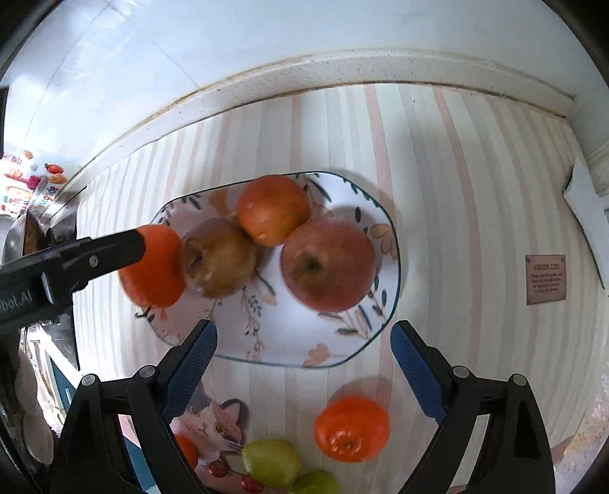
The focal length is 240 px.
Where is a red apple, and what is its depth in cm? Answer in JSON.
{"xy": [328, 263], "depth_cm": 13.0}
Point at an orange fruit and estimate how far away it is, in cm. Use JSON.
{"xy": [271, 206], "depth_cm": 15.2}
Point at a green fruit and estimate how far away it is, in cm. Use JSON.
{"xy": [276, 455], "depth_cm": 15.8}
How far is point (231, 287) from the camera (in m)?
0.172
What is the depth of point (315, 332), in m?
0.186
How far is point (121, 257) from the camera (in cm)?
9.4
